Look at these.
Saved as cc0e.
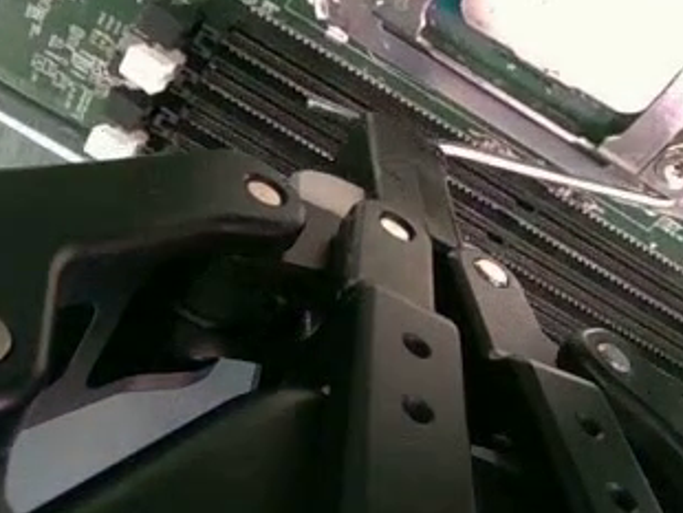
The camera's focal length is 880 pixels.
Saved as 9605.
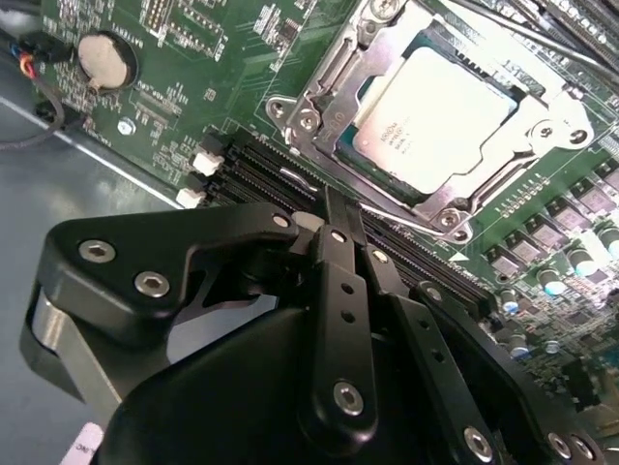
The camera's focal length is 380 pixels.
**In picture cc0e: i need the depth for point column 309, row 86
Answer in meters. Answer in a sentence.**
Along the camera's viewing axis, point column 309, row 86 is 0.172 metres out.

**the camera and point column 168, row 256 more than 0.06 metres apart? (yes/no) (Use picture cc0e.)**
yes

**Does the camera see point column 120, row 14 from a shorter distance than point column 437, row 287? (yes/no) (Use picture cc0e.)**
no

